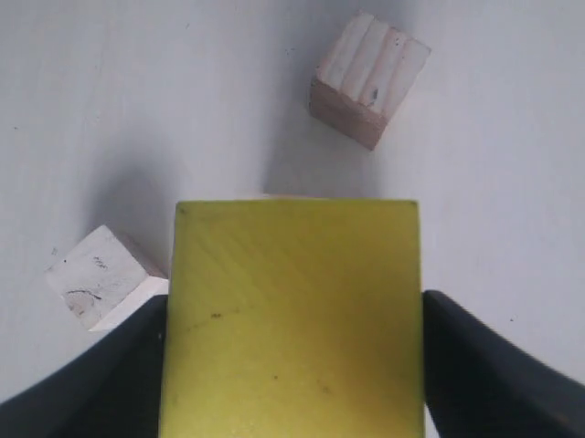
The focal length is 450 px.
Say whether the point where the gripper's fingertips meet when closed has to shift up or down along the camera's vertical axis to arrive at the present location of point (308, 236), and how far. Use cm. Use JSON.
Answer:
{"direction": "up", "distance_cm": 2.5}

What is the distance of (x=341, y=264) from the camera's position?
4.08 inches

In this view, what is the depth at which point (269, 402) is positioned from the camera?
0.099 metres

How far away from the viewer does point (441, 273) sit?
0.273m

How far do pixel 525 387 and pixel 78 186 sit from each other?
0.919 feet

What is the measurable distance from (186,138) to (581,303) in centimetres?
26.2

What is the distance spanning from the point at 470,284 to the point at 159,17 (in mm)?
270

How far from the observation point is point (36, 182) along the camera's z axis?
29.1cm

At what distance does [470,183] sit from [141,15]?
0.250 m

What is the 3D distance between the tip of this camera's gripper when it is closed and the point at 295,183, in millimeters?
173

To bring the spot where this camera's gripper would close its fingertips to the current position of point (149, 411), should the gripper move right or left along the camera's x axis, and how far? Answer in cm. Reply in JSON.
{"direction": "left", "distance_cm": 3.3}

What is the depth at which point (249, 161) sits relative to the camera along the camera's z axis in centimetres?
29.1

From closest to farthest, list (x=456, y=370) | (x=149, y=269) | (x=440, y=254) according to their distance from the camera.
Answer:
(x=456, y=370), (x=149, y=269), (x=440, y=254)

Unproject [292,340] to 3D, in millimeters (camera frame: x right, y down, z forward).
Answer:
(0, 32, 101)

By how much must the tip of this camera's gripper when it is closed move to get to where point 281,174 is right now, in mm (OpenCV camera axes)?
(-8, -50, 169)

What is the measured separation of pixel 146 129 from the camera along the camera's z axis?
0.298 m

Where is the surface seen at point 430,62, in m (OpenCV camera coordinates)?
(0.094, -0.093, 0.304)

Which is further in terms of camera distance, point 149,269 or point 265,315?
point 149,269

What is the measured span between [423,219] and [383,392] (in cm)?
19.4

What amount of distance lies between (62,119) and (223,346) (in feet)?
0.839

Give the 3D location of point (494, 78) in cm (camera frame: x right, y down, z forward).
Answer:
(13.5, -8.1, 30.1)

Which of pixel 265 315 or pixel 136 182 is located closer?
pixel 265 315

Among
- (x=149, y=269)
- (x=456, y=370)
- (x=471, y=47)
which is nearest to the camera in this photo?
(x=456, y=370)

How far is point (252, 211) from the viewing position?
106 mm

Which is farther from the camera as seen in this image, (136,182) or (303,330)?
(136,182)

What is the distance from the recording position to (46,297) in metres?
0.274

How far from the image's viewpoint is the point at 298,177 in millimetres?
288
